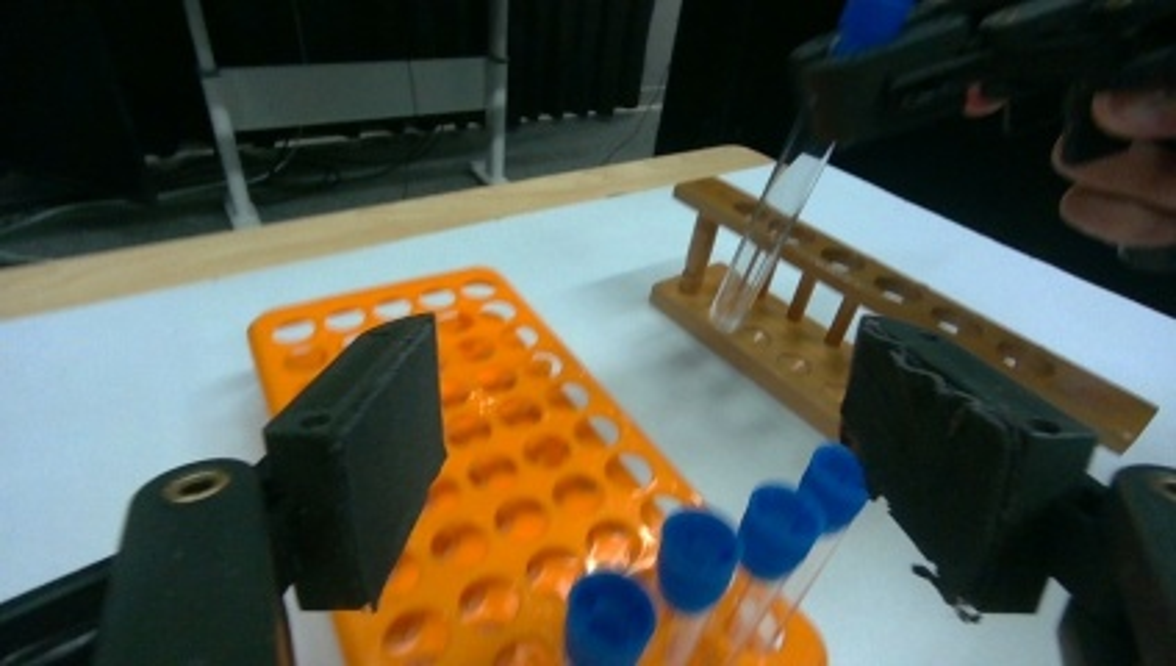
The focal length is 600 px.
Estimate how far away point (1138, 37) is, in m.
0.14
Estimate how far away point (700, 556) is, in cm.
11.9
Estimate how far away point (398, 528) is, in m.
0.08
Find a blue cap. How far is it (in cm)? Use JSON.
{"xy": [700, 545], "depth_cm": 12.1}
